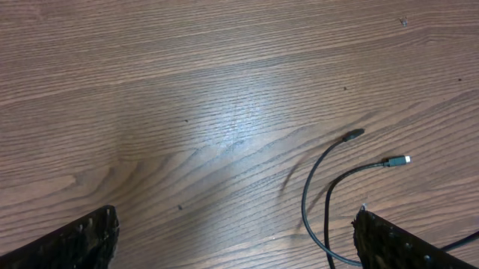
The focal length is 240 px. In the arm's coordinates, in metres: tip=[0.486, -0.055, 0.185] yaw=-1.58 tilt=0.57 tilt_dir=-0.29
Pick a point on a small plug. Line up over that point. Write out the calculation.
Small plug: pixel (398, 161)
Where the gripper would land: (210, 177)
Offset right in the image ≈ 0.248 m
Offset up in the image ≈ 0.020 m
Image right, in the arm's axes = (cos(yaw), sin(yaw)) = (cos(-1.58), sin(-1.58)) = (-0.009, -1.000)
Image up, in the arm's axes = (-sin(yaw), cos(yaw)) = (1.000, -0.009)
Move = offset right × image right + offset up × image up = 0.248 × (-0.009, -1.000) + 0.020 × (1.000, -0.009) = (0.018, -0.248) m
New position = tip + move = (0.486, -0.055) + (0.018, -0.248) = (0.504, -0.303) m
Length of the move = √(0.018² + (-0.248)²) = 0.249 m
Lined up to begin with (within 0.02 m)? 0.249 ≥ 0.02, so no
